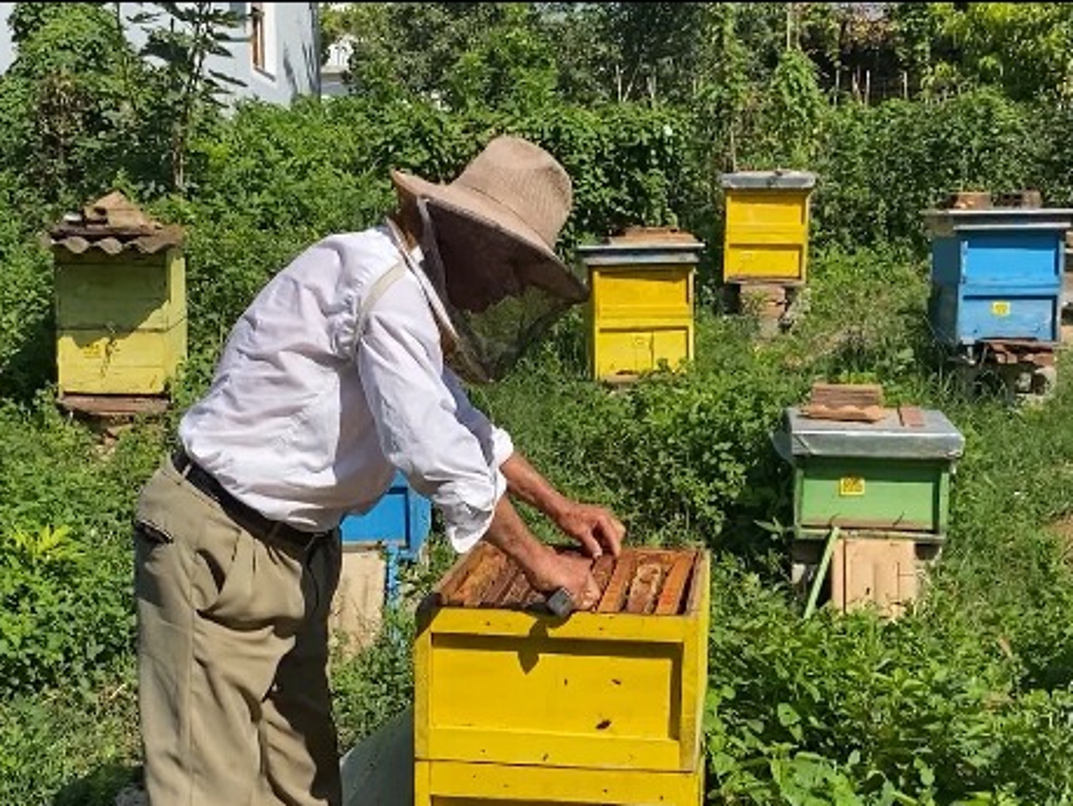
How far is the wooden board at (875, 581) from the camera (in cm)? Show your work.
Edges: (829, 573), (923, 573)
True size ≈ 32.8 cm
Size in pixels = 923 − 829 = 94 px
Focal length ≈ 1580 px
Depth = focal length × true size ÷ size in pixels = 1580 × 32.8 ÷ 94 = 551.3 cm
